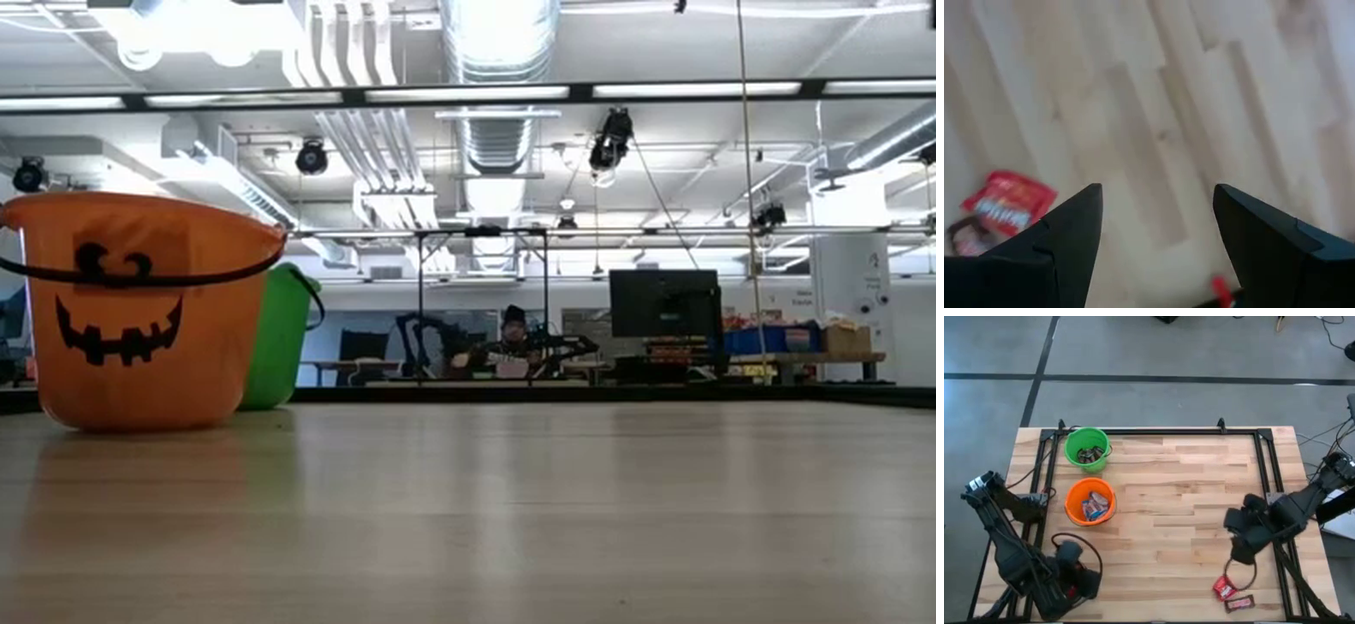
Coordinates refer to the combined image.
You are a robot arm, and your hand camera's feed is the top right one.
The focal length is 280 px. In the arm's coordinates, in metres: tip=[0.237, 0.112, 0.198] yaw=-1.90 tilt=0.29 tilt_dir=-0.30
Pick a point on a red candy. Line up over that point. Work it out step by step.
Red candy: pixel (1008, 203)
Going straight down, the gripper lands at: (1151, 156)
Offset right in the image ≈ -0.153 m
Offset up in the image ≈ -0.050 m
Image right, in the arm's axes = (cos(yaw), sin(yaw)) = (cos(-1.90), sin(-1.90)) = (-0.323, -0.946)
Image up, in the arm's axes = (-sin(yaw), cos(yaw)) = (0.946, -0.323)
Move = offset right × image right + offset up × image up = -0.153 × (-0.323, -0.946) + (-0.050) × (0.946, -0.323) = (0.002, 0.161) m
New position = tip + move = (0.237, 0.112) + (0.002, 0.161) = (0.239, 0.273) m
Distance to move = √(0.002² + 0.161²) = 0.161 m
Lined up already (within 0.02 m)? 0.161 ≥ 0.02, so no
